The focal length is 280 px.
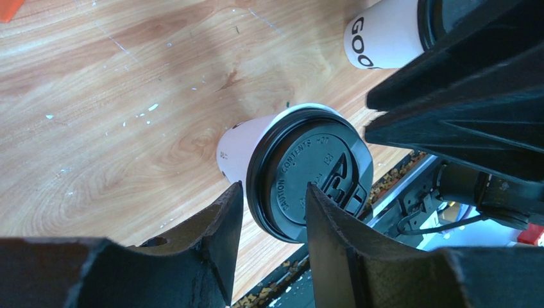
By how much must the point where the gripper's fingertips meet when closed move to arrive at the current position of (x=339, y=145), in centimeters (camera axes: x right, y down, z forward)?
(4.1, -2.4, 2.5)

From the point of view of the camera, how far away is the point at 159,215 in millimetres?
244

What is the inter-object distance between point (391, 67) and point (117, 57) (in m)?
0.264

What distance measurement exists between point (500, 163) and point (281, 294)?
270 millimetres

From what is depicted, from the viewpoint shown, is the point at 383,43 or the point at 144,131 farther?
the point at 383,43

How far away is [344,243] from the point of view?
74mm

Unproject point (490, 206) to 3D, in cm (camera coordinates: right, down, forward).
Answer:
(27.9, 6.6, 35.8)

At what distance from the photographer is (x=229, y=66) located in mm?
260

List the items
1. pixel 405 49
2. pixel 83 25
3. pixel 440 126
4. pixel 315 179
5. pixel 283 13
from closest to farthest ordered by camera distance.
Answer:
pixel 440 126
pixel 315 179
pixel 83 25
pixel 405 49
pixel 283 13

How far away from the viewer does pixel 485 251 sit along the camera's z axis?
33 mm

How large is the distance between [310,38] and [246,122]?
136 millimetres

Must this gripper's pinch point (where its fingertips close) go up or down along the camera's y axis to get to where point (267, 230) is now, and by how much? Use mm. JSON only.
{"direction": "down", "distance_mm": 27}

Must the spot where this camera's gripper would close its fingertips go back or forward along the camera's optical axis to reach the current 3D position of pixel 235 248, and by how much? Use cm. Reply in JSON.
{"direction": "back", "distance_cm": 3.7}

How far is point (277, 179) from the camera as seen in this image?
15.7cm

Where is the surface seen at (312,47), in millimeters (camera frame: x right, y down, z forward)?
(38, -120, 303)

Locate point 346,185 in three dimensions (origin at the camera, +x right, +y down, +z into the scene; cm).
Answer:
(4.6, 1.9, 18.5)

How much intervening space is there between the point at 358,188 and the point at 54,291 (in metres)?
0.176

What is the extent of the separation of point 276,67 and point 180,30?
0.096 metres

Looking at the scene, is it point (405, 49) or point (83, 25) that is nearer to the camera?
point (83, 25)

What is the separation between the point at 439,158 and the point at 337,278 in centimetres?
43.2

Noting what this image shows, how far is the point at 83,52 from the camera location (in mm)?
203

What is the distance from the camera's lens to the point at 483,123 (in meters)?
0.113

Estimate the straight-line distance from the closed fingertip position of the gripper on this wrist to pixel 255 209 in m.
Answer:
0.023

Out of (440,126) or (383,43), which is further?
(383,43)

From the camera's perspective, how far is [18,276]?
31 millimetres

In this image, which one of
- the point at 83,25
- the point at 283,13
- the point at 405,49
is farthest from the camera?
the point at 283,13

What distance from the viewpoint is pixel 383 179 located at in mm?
413
